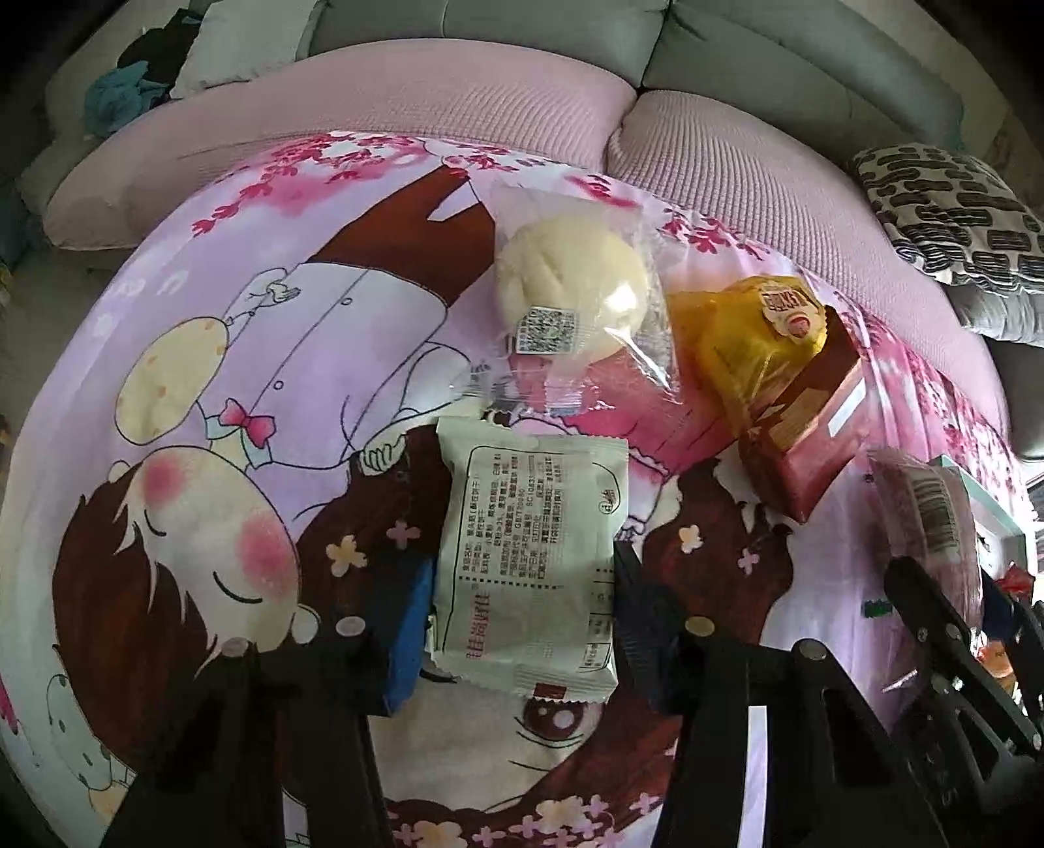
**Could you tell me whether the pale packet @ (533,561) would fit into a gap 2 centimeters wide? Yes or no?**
no

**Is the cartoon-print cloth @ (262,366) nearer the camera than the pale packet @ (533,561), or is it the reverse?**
pale packet

